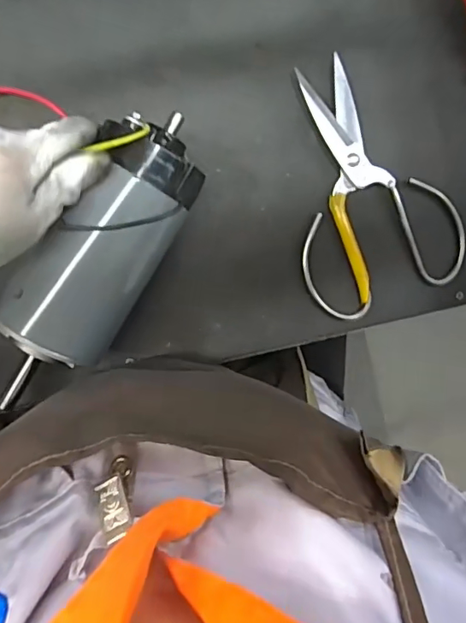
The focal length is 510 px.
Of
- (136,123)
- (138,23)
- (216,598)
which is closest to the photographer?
(216,598)

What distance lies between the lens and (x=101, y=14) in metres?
0.37

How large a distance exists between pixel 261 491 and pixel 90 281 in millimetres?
181

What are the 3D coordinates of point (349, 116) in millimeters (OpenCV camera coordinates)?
(92, -155, 387)

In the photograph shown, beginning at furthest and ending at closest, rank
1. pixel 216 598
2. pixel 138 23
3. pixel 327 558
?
pixel 138 23
pixel 327 558
pixel 216 598

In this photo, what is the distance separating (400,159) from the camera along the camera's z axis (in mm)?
396

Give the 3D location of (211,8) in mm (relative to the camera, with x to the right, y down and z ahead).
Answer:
(-17, -235, 376)

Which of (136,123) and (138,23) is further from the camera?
(138,23)

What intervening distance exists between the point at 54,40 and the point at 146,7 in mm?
75

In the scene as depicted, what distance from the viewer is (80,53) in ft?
1.24

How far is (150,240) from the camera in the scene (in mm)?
347

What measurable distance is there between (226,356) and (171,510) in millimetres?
214

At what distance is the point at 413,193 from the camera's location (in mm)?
399

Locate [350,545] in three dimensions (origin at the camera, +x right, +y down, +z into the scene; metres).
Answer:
(0.048, 0.094, 0.212)

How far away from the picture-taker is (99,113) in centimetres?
38.2

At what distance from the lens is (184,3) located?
373mm

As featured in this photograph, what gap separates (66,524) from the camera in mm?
201

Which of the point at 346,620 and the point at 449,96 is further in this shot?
the point at 449,96

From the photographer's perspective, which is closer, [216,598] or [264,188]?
[216,598]

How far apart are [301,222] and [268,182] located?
0.04 m

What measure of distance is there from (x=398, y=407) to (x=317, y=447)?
3.457ft

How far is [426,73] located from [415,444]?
39.26 inches

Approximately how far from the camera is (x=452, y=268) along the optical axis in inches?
16.25
